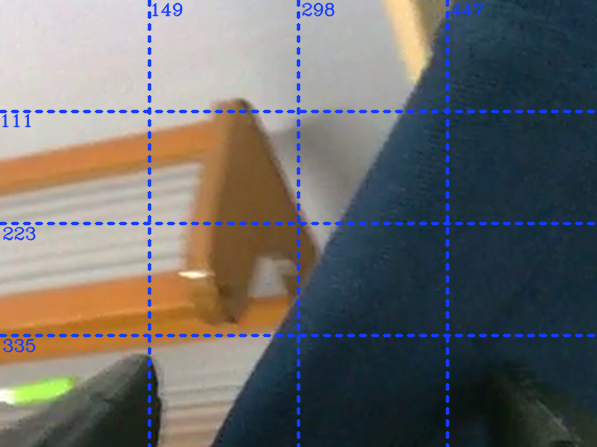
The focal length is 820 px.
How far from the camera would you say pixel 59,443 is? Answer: 10.3 cm.
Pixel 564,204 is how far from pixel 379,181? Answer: 3.5 cm.
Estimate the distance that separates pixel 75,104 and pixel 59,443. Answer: 32.1 cm.
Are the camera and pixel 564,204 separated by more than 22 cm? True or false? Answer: False.
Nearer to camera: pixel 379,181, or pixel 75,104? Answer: Pixel 379,181.
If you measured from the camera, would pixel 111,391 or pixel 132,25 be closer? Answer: Pixel 111,391.
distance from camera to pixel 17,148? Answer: 42.5 cm.
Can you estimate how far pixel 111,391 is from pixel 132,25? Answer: 27.1 cm.
